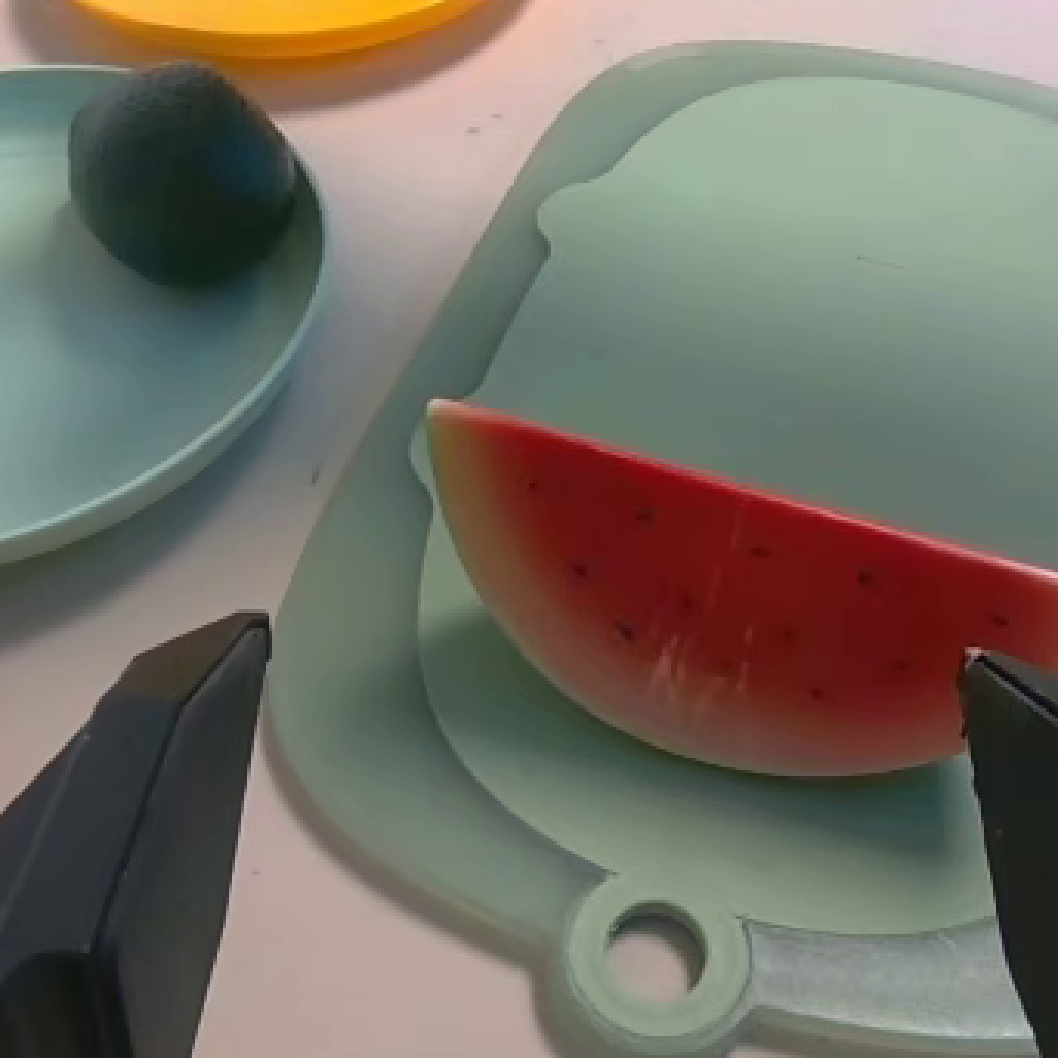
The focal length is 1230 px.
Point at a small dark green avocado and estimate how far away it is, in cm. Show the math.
Pixel: (187, 180)
Edge pixels: (99, 96), (261, 258)
Size in the image = sqrt((261 - 99)^2 + (258 - 96)^2) = 229 px
Real size: about 6.1 cm
Depth = focal length * real size / size in the image = 1230 * 6.1 / 229 = 32.8 cm
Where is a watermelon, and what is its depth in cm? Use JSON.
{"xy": [750, 629], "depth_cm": 23.0}
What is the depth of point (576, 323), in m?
0.347
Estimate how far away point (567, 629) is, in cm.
24.2
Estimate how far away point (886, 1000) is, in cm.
22.5
